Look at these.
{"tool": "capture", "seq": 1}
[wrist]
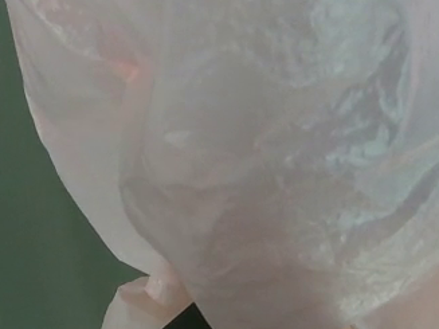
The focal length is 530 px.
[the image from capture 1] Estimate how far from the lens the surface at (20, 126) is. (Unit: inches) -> 8.0 in
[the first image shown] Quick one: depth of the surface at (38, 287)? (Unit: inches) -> 8.7 in
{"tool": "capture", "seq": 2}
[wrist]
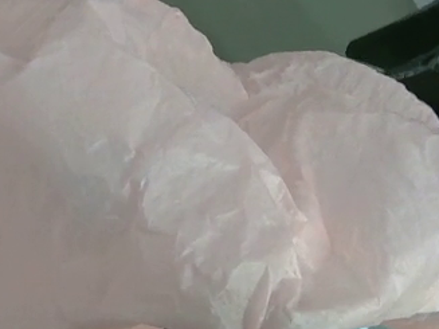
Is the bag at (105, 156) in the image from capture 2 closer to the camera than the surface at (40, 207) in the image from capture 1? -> yes
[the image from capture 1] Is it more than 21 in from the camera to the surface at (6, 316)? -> no
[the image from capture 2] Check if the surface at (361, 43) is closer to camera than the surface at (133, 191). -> no
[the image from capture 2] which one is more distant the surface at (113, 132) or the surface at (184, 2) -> the surface at (184, 2)
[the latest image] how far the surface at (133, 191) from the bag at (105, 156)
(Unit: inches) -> 0.4 in
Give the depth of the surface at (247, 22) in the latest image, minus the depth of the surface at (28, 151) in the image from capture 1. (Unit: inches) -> 13.1 in
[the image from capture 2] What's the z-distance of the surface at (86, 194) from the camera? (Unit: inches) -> 4.5 in
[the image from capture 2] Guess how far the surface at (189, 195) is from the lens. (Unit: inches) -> 4.4 in
